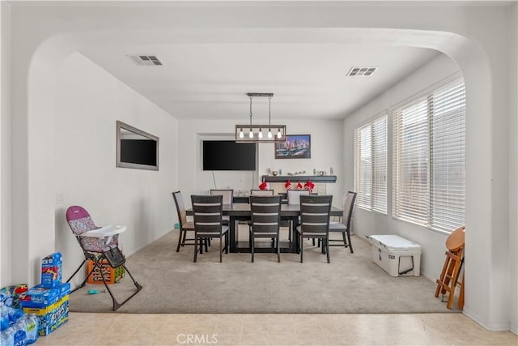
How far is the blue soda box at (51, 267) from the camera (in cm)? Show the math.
Edges: (52, 253), (52, 287)
Physical size ≈ 28.4 cm
Size in the image = 287 - 253 = 34 px
Focal length ≈ 320 px
Distance = focal length × physical size / size in the image = 320 × 28.4 / 34 = 267.3 cm
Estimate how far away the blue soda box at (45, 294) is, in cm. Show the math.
Edges: (20, 299), (69, 293)
Physical size ≈ 38.1 cm
Size in the image = √((69 - 20)² + (299 - 293)²) = 49 px
Distance = focal length × physical size / size in the image = 320 × 38.1 / 49 = 248.8 cm
